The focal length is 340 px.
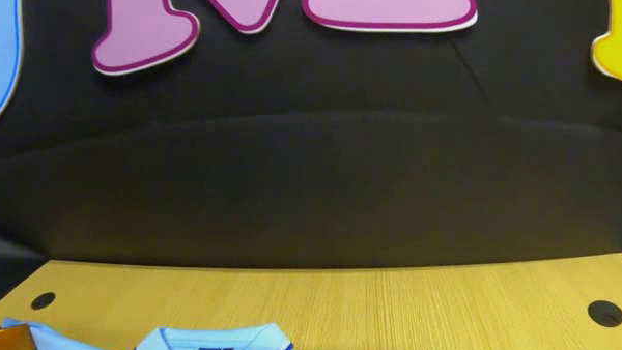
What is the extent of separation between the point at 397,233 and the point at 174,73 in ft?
1.029

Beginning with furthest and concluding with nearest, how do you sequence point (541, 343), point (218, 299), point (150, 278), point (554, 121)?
point (150, 278), point (218, 299), point (554, 121), point (541, 343)

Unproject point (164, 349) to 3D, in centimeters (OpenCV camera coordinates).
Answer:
(-16.0, 20.5, 28.5)

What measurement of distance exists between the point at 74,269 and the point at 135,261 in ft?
0.553

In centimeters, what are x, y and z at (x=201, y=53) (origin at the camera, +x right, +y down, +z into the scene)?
(-10.1, -13.5, 28.7)

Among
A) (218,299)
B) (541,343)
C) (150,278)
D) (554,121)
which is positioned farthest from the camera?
(150,278)

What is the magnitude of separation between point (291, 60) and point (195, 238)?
0.277m

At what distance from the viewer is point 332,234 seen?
1.270 feet

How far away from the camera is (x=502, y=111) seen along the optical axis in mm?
288

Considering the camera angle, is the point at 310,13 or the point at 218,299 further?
the point at 218,299

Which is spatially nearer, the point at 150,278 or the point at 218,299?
the point at 218,299

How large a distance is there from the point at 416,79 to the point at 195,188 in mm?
268

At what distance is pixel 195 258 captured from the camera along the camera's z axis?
43.2 cm

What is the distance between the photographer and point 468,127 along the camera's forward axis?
11.89 inches

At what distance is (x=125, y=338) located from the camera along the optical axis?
307 mm

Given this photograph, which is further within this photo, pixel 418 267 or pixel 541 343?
pixel 418 267

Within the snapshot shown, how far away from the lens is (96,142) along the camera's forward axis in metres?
0.337

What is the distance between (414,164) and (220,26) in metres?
0.241

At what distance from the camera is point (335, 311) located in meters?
0.341

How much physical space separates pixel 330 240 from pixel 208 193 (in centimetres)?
15.7

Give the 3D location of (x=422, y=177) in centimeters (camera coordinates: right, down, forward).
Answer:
(11.6, 0.0, 33.5)

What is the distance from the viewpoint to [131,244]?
16.86 inches

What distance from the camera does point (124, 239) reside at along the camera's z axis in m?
0.424
